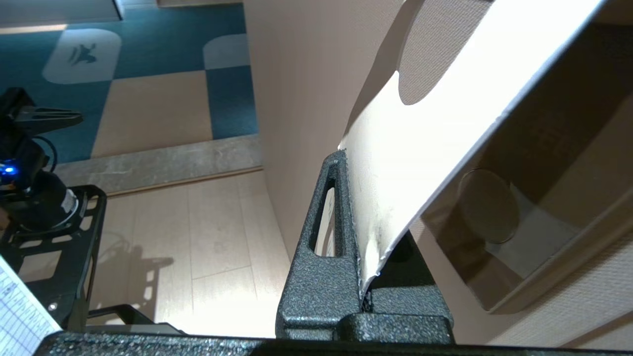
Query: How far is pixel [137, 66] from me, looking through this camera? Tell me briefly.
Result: Around 2.11 metres.
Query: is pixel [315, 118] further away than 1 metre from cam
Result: no
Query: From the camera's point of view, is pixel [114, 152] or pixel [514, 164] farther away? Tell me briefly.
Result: Looks like pixel [114, 152].
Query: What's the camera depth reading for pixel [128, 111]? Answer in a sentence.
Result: The camera is 1.75 metres from pixel [128, 111].
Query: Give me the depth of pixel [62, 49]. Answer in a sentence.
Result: That's 2.29 metres.
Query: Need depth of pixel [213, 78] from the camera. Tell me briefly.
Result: Looks like 2.00 metres.
